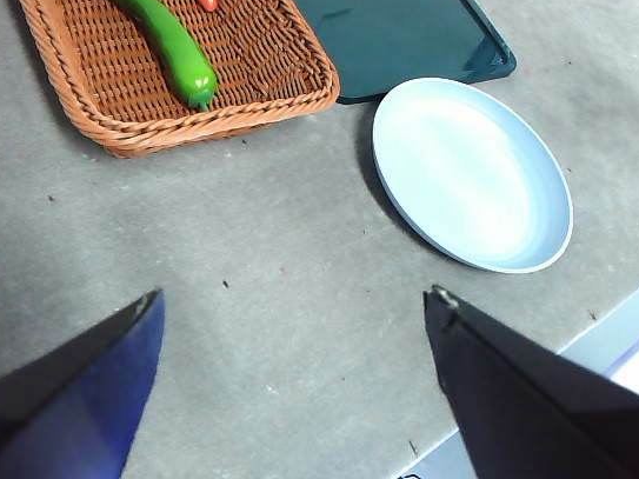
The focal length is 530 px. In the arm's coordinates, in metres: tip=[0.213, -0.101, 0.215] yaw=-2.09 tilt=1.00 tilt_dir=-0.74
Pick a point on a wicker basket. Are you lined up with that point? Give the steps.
Wicker basket: pixel (99, 120)
Spot straight below the gripper: (180, 452)
Gap right in the image ≈ -0.075 m
Gap up in the image ≈ 0.158 m
Image right, in the arm's axes = (cos(yaw), sin(yaw)) = (cos(-2.09), sin(-2.09)) = (-0.496, -0.868)
Image up, in the arm's axes = (-sin(yaw), cos(yaw)) = (0.868, -0.496)
Move = gap right * image right + gap up * image up = -0.075 * (-0.496, -0.868) + 0.158 * (0.868, -0.496) = (0.174, -0.013) m
Goal = tip + move = (0.213, -0.101) + (0.174, -0.013) = (0.387, -0.114) m
Length of the move = sqrt(0.174^2 + (-0.013)^2) = 0.174 m
Lined up (within 0.02 m)? 0.174 >= 0.02, so no
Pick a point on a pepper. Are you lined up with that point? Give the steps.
Pepper: pixel (153, 26)
Spot straight below the gripper: (180, 452)
Gap right in the image ≈ -0.059 m
Gap up in the image ≈ 0.276 m
Image right, in the arm's axes = (cos(yaw), sin(yaw)) = (cos(-2.09), sin(-2.09)) = (-0.496, -0.868)
Image up, in the arm's axes = (-sin(yaw), cos(yaw)) = (0.868, -0.496)
Move = gap right * image right + gap up * image up = -0.059 * (-0.496, -0.868) + 0.276 * (0.868, -0.496) = (0.269, -0.086) m
Goal = tip + move = (0.213, -0.101) + (0.269, -0.086) = (0.482, -0.187) m
Length of the move = sqrt(0.269^2 + (-0.086)^2) = 0.282 m
Lined up (within 0.02 m)? 0.282 >= 0.02, so no
